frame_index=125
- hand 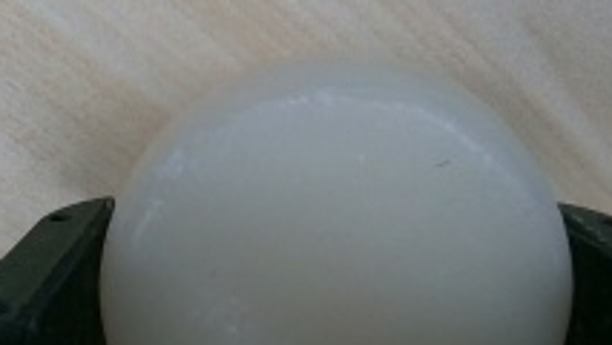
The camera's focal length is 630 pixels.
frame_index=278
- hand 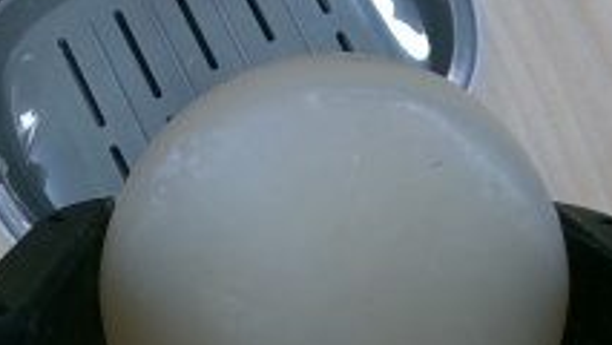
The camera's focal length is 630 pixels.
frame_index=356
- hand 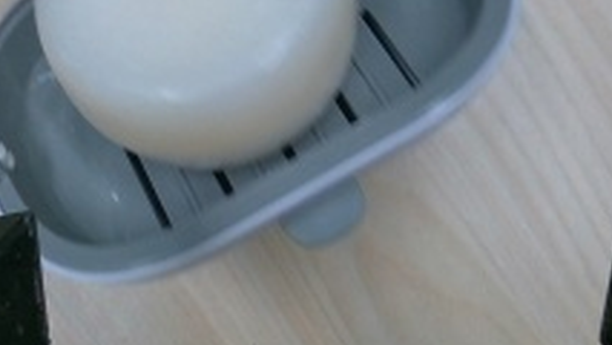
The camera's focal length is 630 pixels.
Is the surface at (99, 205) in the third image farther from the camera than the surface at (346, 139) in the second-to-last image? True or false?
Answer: true
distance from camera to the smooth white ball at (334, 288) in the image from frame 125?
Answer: ~7.8 cm
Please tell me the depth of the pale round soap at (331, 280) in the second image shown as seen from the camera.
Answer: ~7.8 cm
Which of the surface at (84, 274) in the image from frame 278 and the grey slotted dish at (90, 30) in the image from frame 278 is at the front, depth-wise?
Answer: the surface at (84, 274) in the image from frame 278
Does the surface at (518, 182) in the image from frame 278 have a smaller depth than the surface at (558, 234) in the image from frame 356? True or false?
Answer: true
